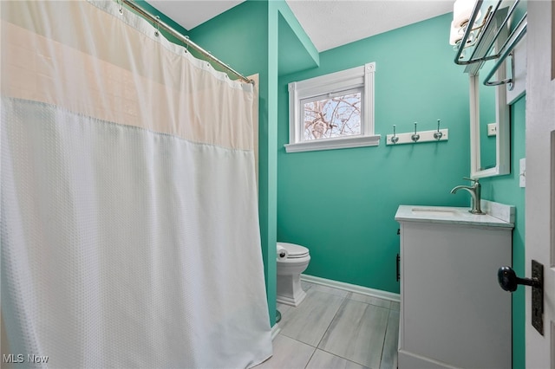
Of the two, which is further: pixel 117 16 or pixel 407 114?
pixel 407 114

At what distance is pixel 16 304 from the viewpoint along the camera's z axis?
0.58 m

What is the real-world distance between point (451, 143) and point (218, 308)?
2099mm

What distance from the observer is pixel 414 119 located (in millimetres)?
1830

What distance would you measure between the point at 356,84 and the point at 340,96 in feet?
0.64

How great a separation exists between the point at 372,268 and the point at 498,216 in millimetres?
1101

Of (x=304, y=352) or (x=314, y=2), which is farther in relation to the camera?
(x=314, y=2)

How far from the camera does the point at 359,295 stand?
1.99 meters

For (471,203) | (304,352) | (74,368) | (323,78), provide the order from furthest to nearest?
(323,78) > (471,203) > (304,352) > (74,368)

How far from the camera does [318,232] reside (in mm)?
2242

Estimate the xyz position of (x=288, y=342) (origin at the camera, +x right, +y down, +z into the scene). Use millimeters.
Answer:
(73, 1070, 1410)

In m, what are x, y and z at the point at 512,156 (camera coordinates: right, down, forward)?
(1.13, -0.14, 1.00)

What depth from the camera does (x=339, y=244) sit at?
214 centimetres

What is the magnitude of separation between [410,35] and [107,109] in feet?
7.71

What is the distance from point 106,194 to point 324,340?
155 cm

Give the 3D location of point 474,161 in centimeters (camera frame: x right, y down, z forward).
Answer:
(145, -17, 153)

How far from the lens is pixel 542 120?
45 cm

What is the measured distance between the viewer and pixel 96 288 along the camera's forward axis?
738mm

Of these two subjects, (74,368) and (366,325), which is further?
(366,325)

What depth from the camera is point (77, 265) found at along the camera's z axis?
69cm

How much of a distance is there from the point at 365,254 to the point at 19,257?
7.15ft

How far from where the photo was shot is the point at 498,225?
0.97 metres

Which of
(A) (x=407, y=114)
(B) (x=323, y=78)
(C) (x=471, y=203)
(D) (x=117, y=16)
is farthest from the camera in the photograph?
(B) (x=323, y=78)
